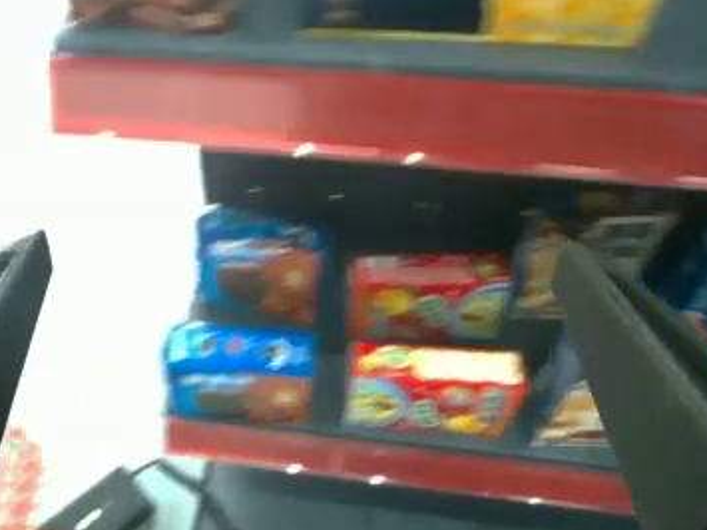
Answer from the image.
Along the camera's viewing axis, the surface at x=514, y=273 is 21.5 inches out.
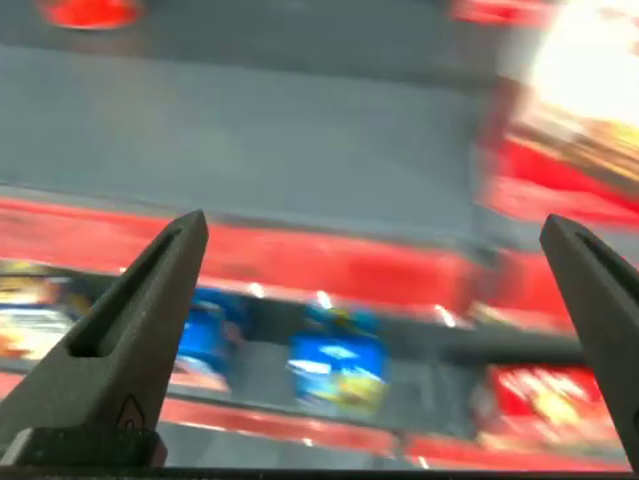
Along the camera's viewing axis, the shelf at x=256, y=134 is 11.3 inches out.
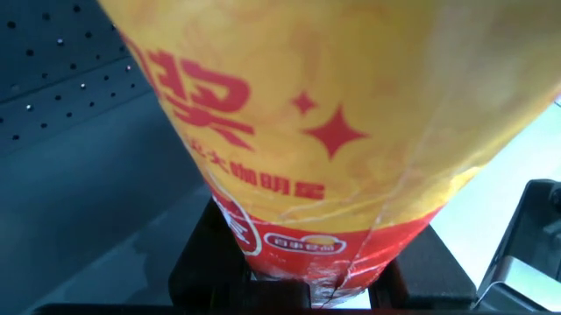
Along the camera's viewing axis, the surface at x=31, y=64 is 9.9 inches out.
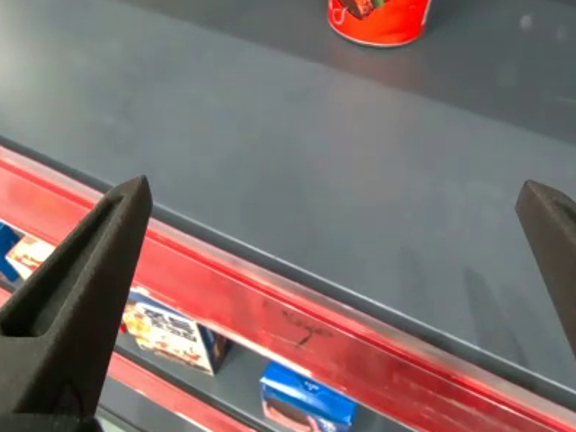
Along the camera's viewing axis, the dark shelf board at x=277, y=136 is 10.8 inches out.
